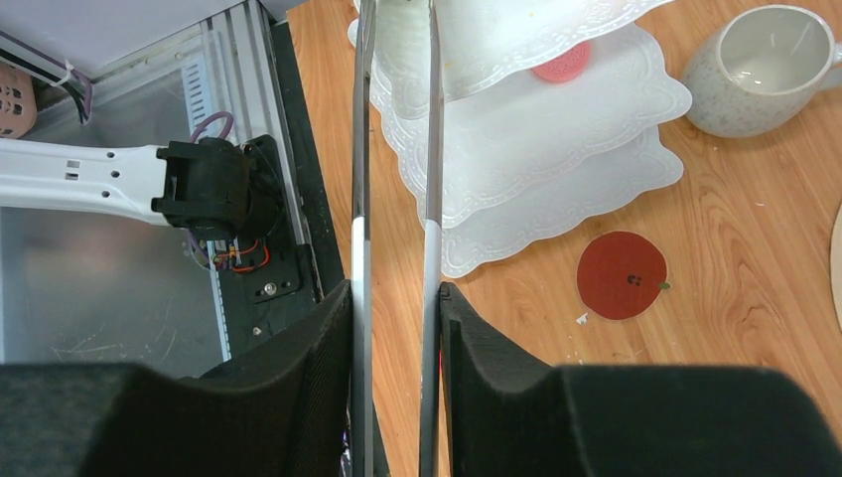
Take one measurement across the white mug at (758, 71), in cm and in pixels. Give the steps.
True size ≈ 9.1 cm
Edge pixels: (726, 24), (789, 117)
Size in pixels = sqrt((789 - 726)^2 + (117 - 24)^2) = 112 px
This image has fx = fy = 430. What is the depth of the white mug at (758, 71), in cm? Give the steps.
Depth = focal length * true size / size in pixels = 430 * 9.1 / 112 = 34.9 cm
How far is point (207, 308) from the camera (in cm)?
51.0
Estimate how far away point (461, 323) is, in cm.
10.0
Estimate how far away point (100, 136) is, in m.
0.610
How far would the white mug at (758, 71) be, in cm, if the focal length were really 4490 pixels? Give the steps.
Depth = focal length * true size / size in pixels = 4490 * 9.1 / 112 = 364.8 cm
